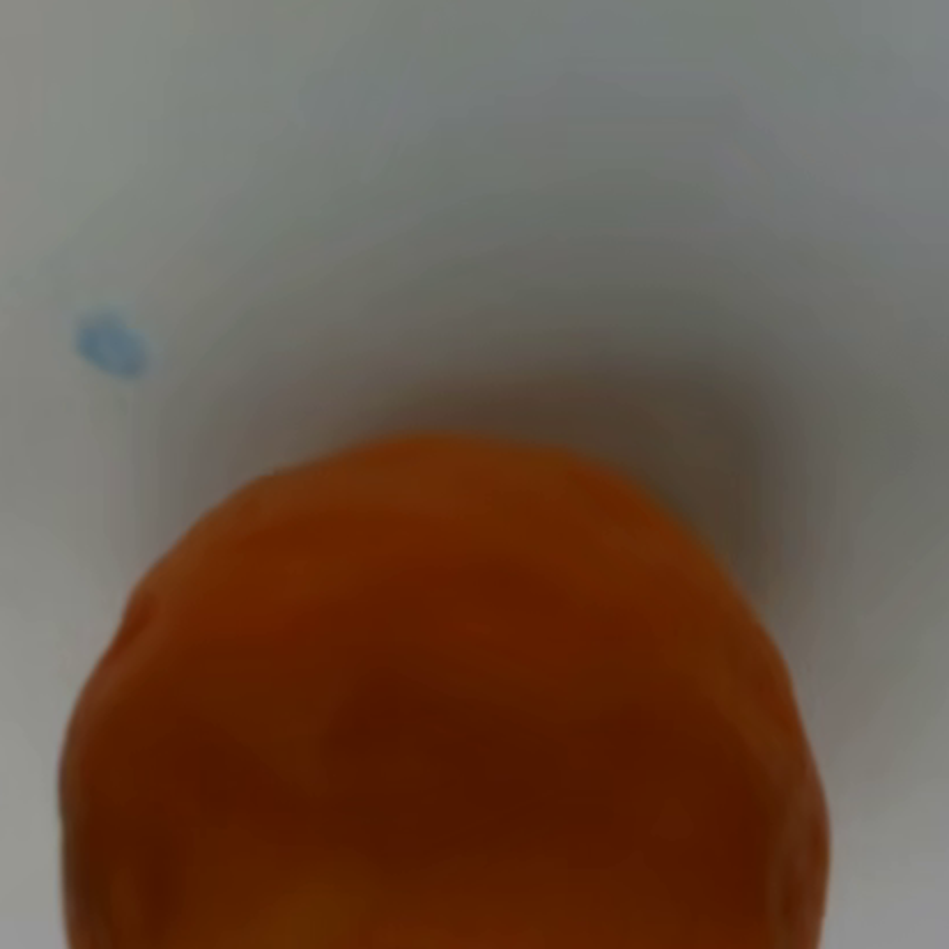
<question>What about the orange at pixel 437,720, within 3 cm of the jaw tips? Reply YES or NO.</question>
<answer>YES.</answer>
